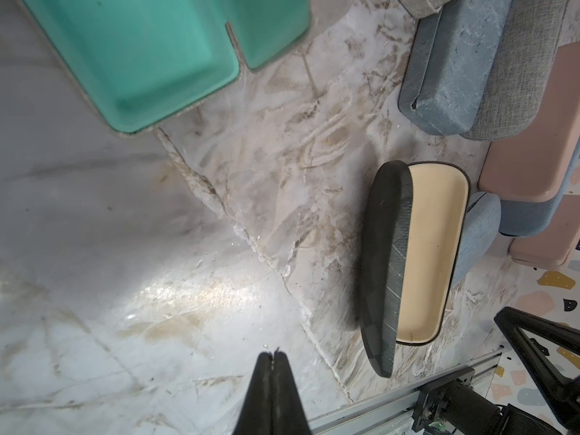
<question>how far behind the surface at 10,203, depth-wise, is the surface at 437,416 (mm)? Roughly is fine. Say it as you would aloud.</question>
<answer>three hundred three millimetres</answer>
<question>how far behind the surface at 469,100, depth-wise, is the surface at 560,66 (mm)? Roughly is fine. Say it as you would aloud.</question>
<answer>ninety-four millimetres</answer>
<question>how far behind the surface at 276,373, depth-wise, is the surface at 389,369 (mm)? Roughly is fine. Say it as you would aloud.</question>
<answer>one hundred five millimetres</answer>
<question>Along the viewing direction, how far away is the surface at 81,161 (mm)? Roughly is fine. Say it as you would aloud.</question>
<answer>ninety-eight millimetres</answer>
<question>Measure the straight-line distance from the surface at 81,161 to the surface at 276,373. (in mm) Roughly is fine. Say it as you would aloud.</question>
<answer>one hundred eleven millimetres</answer>
